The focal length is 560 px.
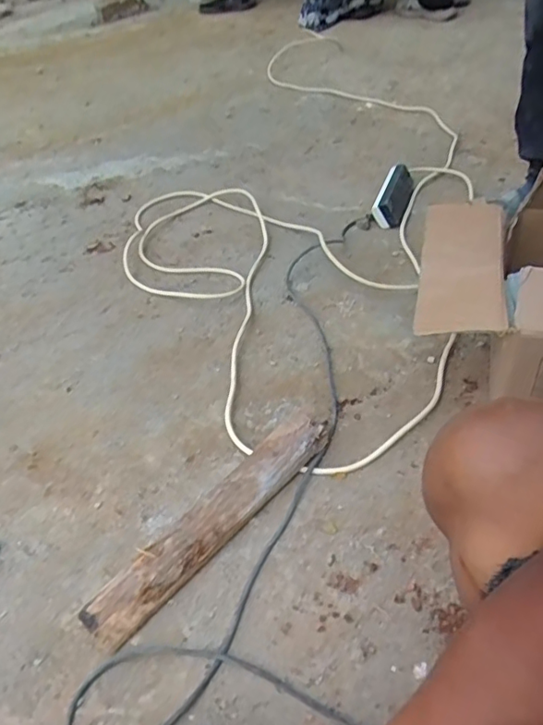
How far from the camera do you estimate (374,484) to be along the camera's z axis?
2.565 feet

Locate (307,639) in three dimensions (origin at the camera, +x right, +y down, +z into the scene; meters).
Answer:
(0.042, 0.320, 0.643)

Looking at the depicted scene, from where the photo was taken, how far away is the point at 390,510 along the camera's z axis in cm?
74.9

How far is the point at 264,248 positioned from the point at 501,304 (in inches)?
25.99

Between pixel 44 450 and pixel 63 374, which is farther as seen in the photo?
pixel 63 374

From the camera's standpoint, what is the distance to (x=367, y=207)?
1362 millimetres

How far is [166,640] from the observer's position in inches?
25.84

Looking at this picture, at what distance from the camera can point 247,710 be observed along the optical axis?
0.598 meters

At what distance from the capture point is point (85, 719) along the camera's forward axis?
604mm

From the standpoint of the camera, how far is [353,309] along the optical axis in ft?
3.470

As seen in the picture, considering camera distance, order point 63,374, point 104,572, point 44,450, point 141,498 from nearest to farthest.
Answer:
1. point 104,572
2. point 141,498
3. point 44,450
4. point 63,374

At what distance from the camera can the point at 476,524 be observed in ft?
1.185

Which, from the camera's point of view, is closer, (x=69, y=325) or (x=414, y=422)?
(x=414, y=422)

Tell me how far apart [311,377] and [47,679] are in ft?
1.839

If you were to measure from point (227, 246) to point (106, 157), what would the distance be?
773mm

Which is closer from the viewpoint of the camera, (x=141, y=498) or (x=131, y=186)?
(x=141, y=498)

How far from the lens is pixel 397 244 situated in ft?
3.933

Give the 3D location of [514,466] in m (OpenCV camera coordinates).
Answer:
(0.149, 0.064, 0.341)

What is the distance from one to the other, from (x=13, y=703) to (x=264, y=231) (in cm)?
101.9

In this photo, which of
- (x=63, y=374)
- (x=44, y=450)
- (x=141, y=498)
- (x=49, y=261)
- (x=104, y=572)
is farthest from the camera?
(x=49, y=261)

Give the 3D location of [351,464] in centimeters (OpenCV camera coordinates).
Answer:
(11.5, 14.7, 80.0)

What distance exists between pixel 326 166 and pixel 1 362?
985 millimetres

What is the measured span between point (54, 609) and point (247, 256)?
810mm
